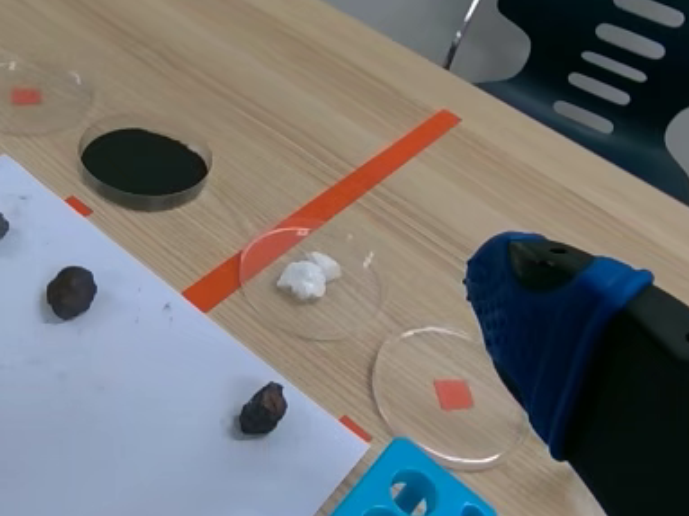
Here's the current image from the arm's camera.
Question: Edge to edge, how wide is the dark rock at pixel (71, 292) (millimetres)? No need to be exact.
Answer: 26 mm

